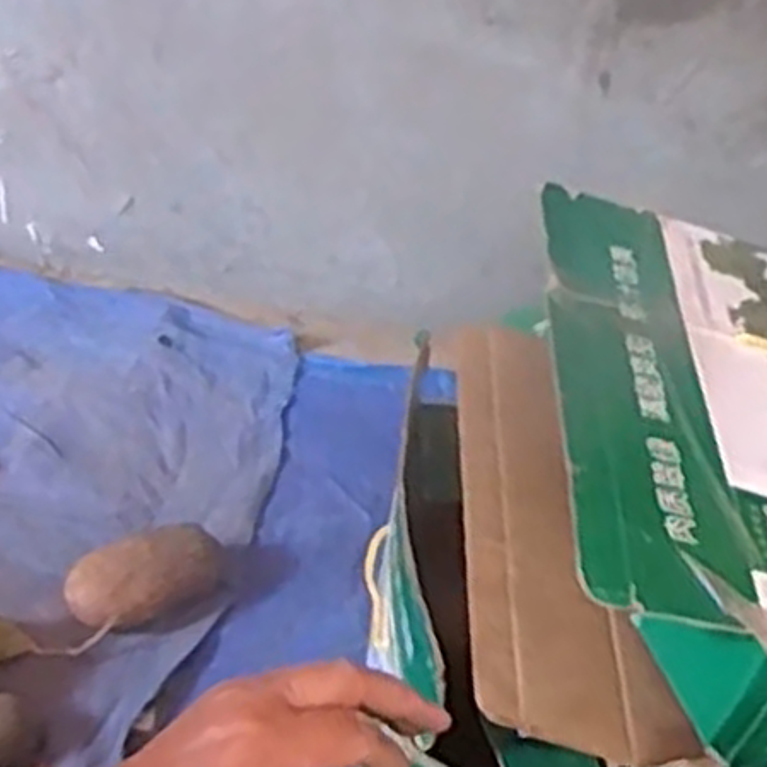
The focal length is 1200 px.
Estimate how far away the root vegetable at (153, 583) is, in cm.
114.2
